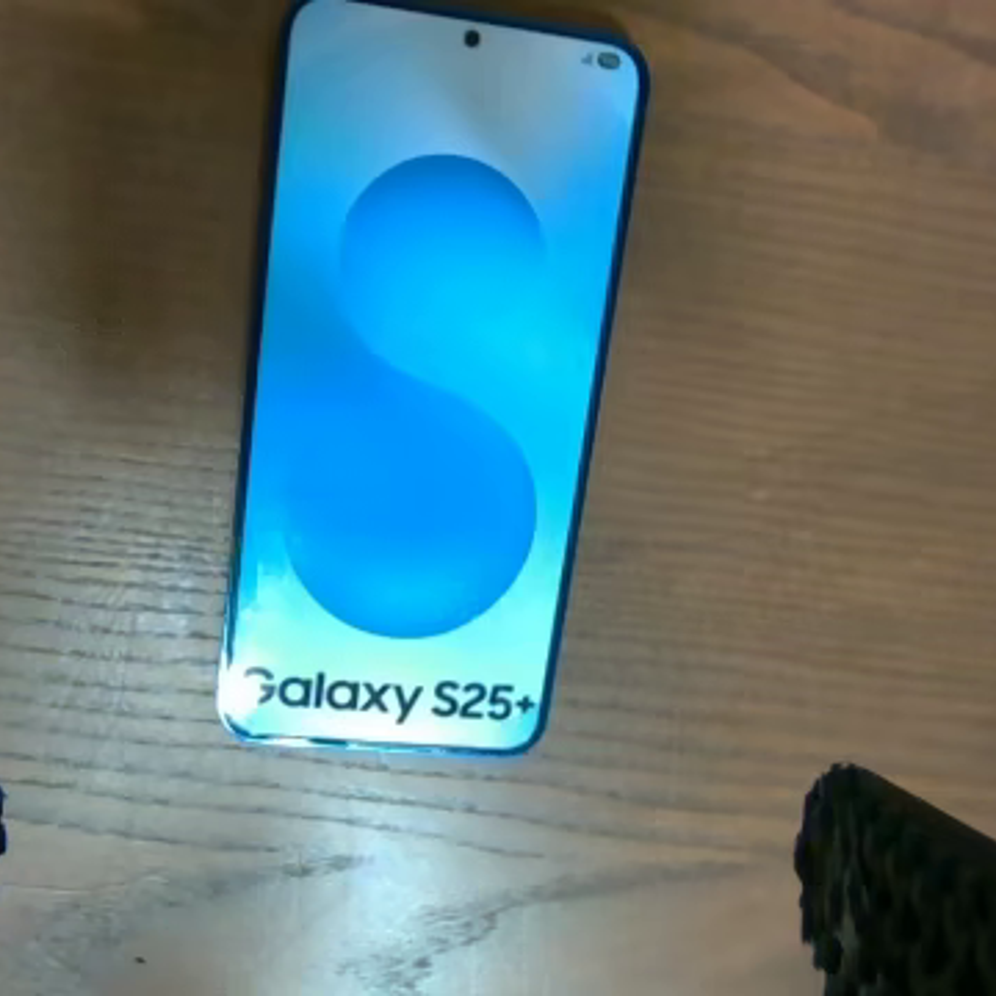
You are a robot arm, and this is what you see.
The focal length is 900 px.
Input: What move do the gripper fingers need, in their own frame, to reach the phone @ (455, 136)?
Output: 1.2 centimeters right; 5.8 centimeters up; 12.3 centimeters forward
